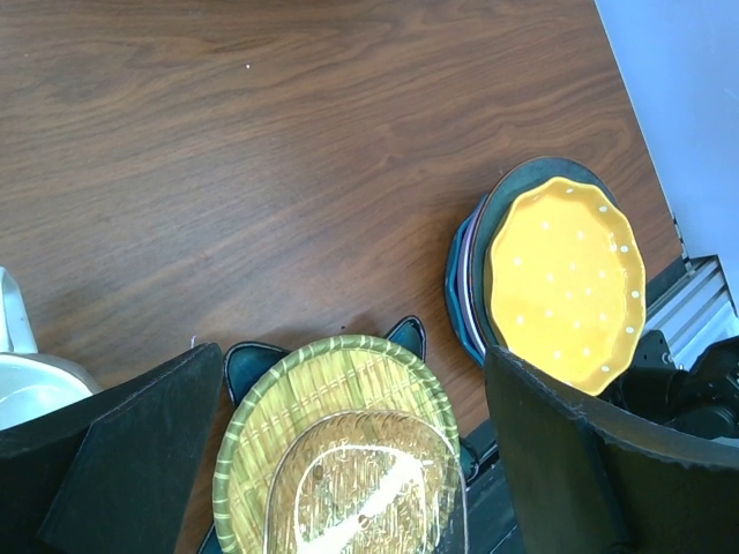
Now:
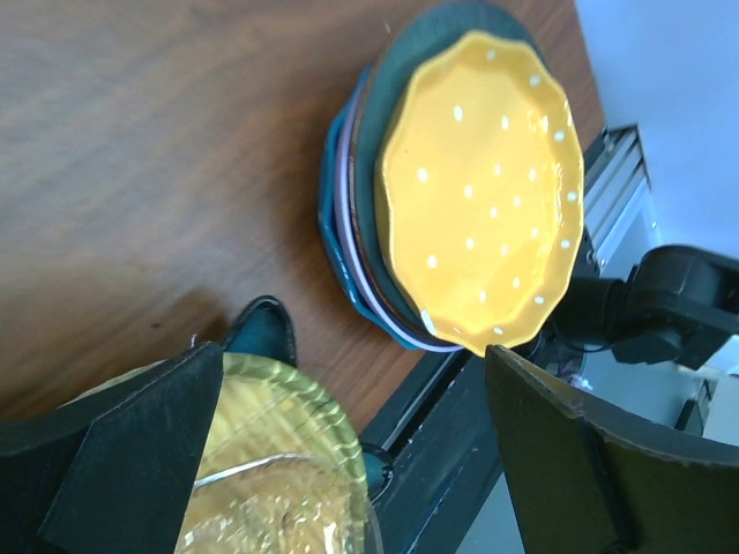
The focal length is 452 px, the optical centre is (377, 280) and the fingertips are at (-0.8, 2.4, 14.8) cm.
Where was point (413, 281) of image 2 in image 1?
[506, 330]
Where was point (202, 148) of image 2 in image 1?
[383, 231]
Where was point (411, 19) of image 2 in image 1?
[516, 166]
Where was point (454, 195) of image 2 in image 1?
[539, 278]
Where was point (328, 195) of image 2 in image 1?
[454, 267]
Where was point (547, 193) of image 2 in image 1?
[615, 289]
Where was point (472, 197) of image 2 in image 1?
[553, 282]
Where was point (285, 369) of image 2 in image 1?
[418, 361]
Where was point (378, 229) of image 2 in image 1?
[484, 290]
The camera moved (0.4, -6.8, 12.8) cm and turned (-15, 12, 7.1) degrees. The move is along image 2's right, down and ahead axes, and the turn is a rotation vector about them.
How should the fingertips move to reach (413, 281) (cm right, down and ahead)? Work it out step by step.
Match in image 1: (506, 330)
Lens distortion: small
Corrected for the turn = (506, 330) rotated by (15, -12, -7.1) degrees = (406, 201)
Disparity in y = 201 − 281 = -80 px
Pixels from centre = 201 − 280 = -79 px
Depth = (focal length × move down − pixels from centre × move ahead) / disparity = (452 × (-6.8) − (-79) × 12.8) / (-80) = (-3073.6 − (-1011.2)) / (-80) = -2062.4 / (-80) = 25.8 cm
Right of the camera = (x − centre x) × depth / focal length = (413 − 377) × 25.8 / 452 = 2.1 cm
Down from the camera = (y − centre y) × depth / focal length = (281 − 280) × 25.8 / 452 = 0.1 cm
From the fingertips = (right, down, depth) − fingertips = (2.1, 0.1, 25.8) − (-0.8, 2.4, 14.8) = (2.9, -2.3, 11.0) cm
Would closing now pinch that exact spot? no
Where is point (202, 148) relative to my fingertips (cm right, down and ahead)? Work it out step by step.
Match in image 1: (383, 231)
Lens distortion: small
Corrected for the turn = (383, 231) rotated by (15, -12, -7.1) degrees = (269, 108)
Disparity in x = 269 − 202 = 67 px
Pixels from centre = 269 − 377 = -108 px
Depth = (focal length × move right − pixels from centre × move ahead) / disparity = (452 × 0.4 − (-108) × 12.8) / 67 = (180.8 − (-1382.4)) / 67 = 1563.2 / 67 = 23.3 cm
Right of the camera = (x − centre x) × depth / focal length = (202 − 377) × 23.3 / 452 = -9.0 cm
Down from the camera = (y − centre y) × depth / focal length = (148 − 280) × 23.3 / 452 = -6.8 cm
From the fingertips = (right, down, depth) − fingertips = (-9.0, -6.8, 23.3) − (-0.8, 2.4, 14.8) = (-8.2, -9.2, 8.5) cm
Would closing now pinch that exact spot? no
